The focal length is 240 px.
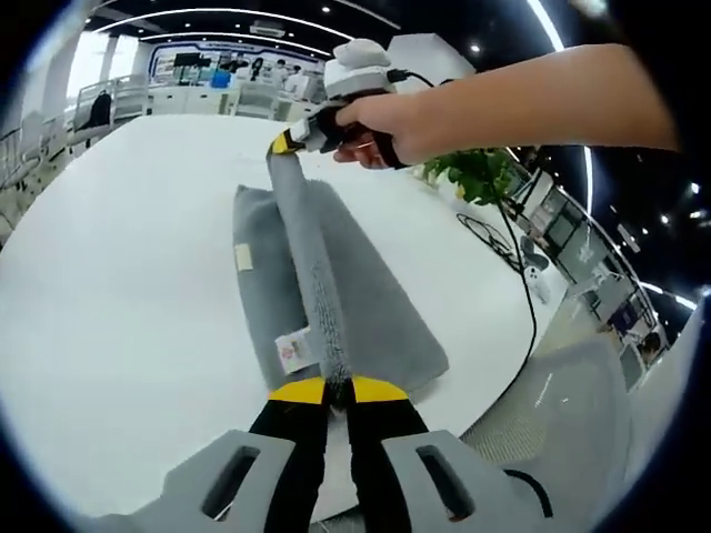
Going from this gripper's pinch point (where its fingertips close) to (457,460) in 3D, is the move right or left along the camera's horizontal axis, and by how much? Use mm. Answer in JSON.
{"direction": "right", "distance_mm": 32}

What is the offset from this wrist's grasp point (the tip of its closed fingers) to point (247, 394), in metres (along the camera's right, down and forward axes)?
(-0.072, 0.040, 0.020)

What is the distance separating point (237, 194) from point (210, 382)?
285mm

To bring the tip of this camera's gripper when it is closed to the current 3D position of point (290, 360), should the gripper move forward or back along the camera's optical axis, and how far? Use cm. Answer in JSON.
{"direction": "forward", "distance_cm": 5.6}

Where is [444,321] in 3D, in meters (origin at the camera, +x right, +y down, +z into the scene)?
(0.129, 0.068, 0.293)

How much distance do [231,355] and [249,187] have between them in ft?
0.97

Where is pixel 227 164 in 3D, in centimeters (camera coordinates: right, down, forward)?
(-24.4, -21.3, 39.6)

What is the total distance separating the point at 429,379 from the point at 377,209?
35.9cm

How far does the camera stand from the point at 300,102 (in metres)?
2.16

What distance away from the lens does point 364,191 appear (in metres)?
0.54

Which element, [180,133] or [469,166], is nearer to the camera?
[180,133]

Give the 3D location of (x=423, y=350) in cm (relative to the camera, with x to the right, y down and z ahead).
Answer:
(7.9, 8.4, 23.0)

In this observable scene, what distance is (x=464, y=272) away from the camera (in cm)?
42.9

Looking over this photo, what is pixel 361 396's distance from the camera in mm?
86

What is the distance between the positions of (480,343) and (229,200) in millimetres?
421

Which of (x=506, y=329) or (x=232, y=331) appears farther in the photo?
(x=506, y=329)

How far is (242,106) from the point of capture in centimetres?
189.2

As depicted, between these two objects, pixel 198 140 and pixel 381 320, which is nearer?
pixel 381 320

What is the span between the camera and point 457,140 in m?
0.16

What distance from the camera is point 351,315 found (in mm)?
236

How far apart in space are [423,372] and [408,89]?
3696 millimetres

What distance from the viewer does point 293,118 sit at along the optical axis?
7.429 ft

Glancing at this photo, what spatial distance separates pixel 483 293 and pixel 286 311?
36.9 cm

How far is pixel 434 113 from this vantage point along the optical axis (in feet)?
0.48

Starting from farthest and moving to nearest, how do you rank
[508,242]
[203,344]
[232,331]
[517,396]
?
[508,242] > [517,396] > [232,331] > [203,344]

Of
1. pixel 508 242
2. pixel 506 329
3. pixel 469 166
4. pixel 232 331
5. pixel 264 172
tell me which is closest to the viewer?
pixel 232 331

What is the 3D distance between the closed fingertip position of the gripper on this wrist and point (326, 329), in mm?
21
